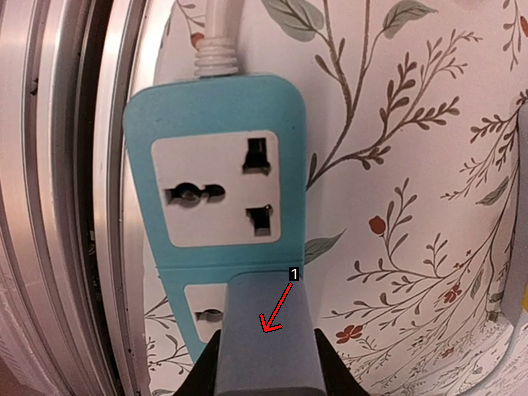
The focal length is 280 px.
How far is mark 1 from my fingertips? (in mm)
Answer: approximately 28 mm
